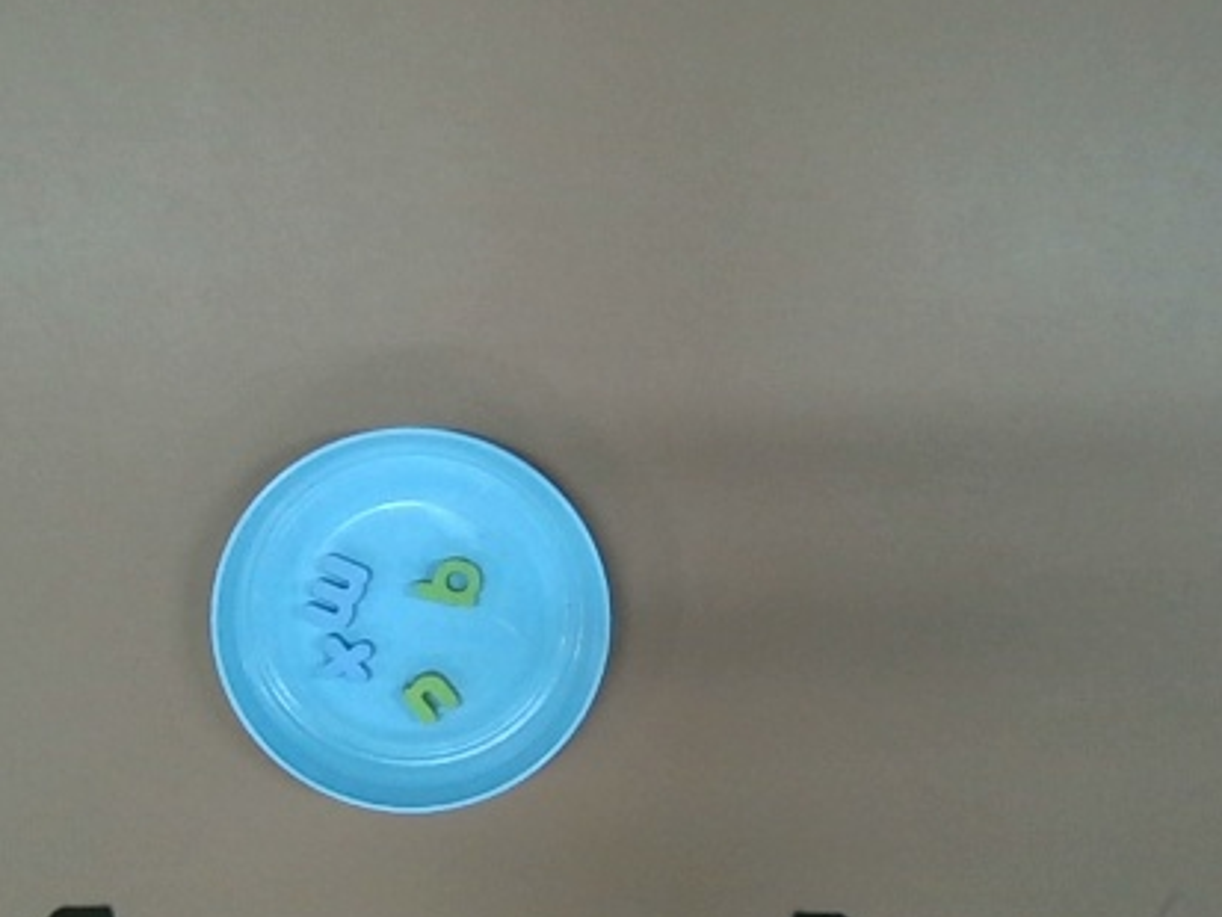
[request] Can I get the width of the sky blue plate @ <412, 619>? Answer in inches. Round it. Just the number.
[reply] 8
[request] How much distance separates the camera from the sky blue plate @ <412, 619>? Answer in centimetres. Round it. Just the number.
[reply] 60
